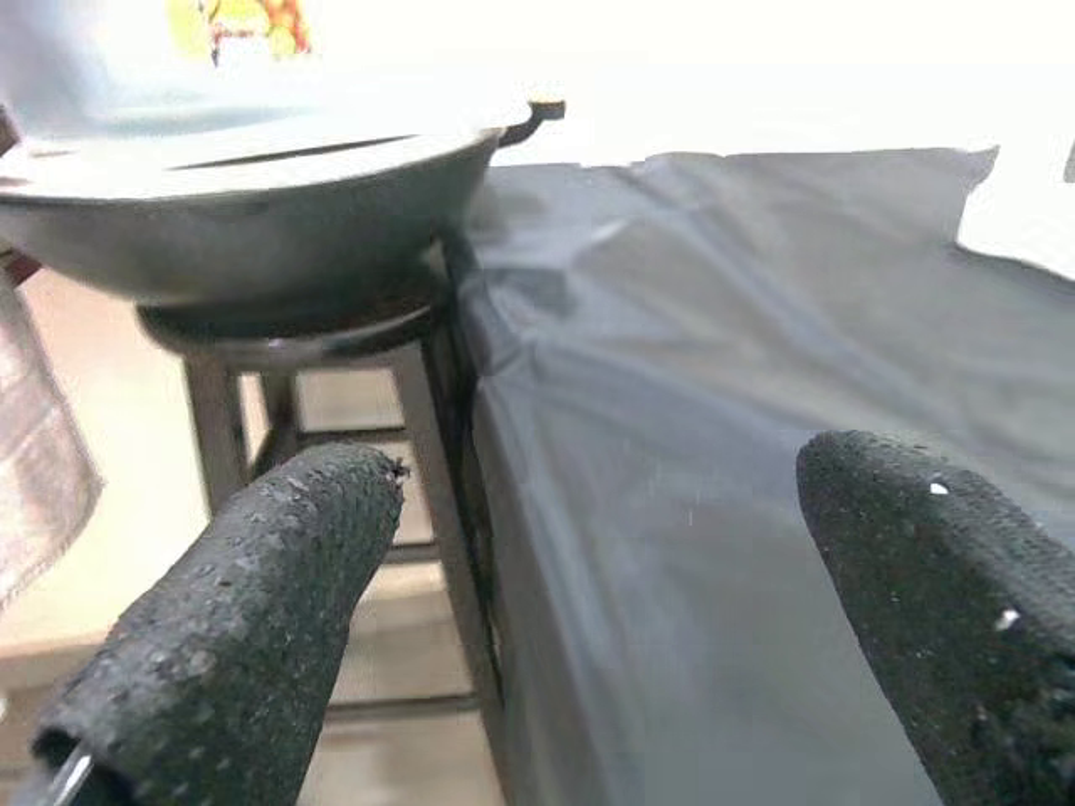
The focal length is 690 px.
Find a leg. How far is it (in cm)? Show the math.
Pixel: (210, 382)
Edges: (195, 437), (243, 429)
Span in pixels = √((243 - 195)² + (437 - 429)²) = 49 px
True span ≈ 3.7 cm
Depth = focal length × true span / span in pixels = 690 × 3.7 / 49 = 52.1 cm
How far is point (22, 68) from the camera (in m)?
0.40
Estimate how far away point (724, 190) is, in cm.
61.5
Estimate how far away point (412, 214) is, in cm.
41.3
